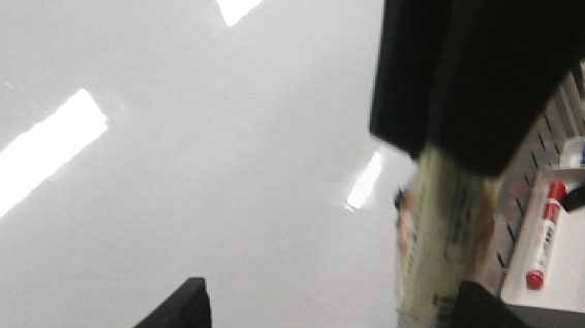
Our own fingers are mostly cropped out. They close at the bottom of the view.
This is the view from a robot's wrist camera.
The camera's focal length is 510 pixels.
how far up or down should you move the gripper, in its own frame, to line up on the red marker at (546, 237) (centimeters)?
down by 16.7 cm
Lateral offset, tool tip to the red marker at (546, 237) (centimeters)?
right by 21.6 cm
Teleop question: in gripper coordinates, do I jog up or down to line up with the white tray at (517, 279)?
down
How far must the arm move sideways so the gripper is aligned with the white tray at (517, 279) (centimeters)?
right by 17.5 cm
